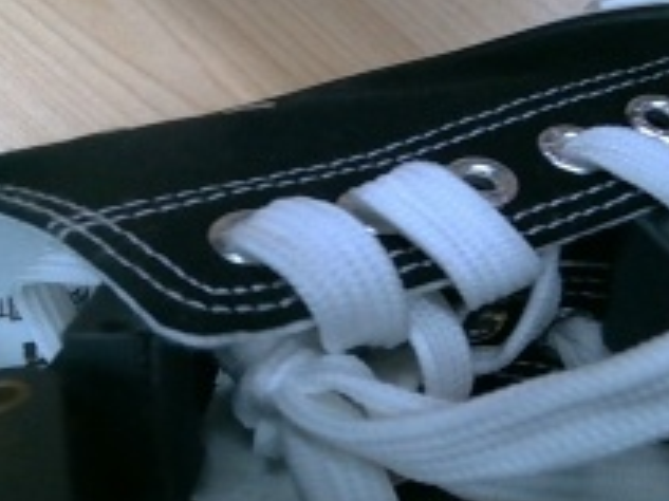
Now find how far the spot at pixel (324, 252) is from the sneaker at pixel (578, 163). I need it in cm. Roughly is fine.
4
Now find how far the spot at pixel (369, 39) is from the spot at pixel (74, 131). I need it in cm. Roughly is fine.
7
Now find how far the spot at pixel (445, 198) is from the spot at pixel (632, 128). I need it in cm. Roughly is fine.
3
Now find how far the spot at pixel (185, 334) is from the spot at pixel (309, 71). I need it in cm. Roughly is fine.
9
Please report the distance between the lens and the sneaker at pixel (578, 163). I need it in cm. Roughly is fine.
9
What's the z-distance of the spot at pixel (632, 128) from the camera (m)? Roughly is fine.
0.09
